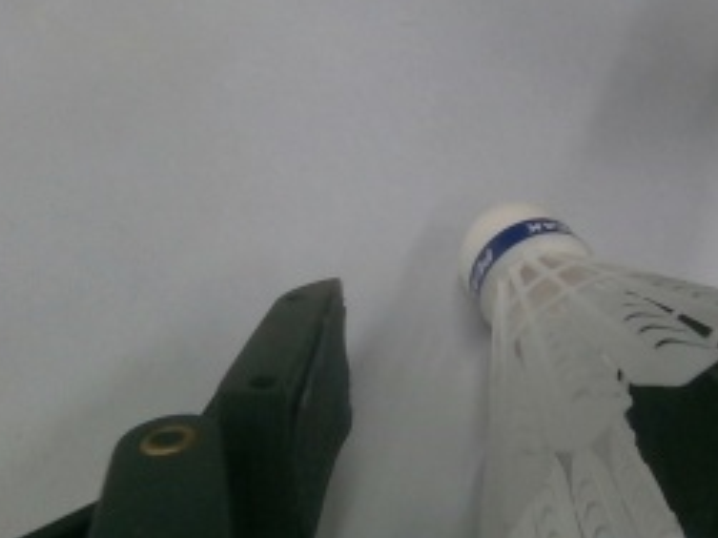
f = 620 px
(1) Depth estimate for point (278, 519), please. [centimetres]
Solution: Depth: 7.0 cm.
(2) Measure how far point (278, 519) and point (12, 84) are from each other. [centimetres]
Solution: Close to 12.9 cm.
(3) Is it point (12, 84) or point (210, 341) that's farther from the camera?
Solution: I think point (12, 84).
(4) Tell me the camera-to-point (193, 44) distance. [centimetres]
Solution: I'd say 17.1 cm.
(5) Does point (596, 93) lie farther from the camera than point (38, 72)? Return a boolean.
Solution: true
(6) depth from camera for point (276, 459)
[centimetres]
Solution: It's roughly 6.9 cm from the lens.
